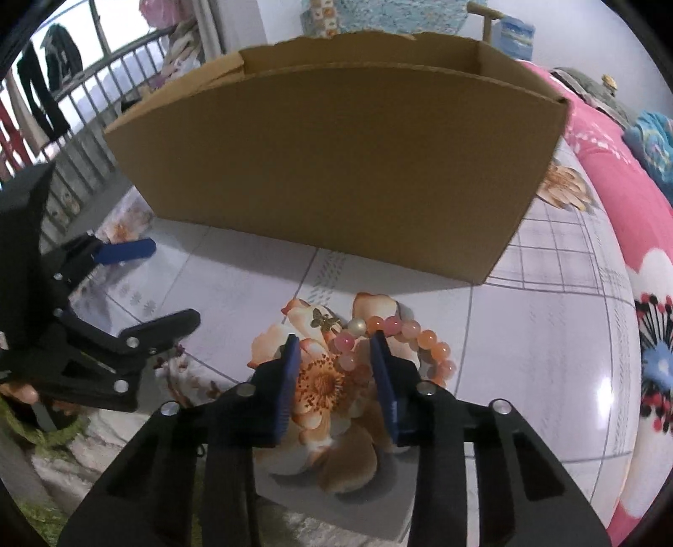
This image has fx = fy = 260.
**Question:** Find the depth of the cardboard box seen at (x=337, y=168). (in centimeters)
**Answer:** It's roughly 10.3 cm from the lens.

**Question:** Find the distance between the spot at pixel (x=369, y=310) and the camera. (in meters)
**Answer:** That's 0.140 m.

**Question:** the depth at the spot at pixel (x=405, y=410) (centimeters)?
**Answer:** Around 7.0 cm.

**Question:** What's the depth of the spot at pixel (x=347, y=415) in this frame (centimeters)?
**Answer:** 11.2 cm.

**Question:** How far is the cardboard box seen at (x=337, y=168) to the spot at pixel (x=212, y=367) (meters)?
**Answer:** The distance is about 0.126 m.

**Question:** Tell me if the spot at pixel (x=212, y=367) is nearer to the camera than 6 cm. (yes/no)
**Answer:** No.

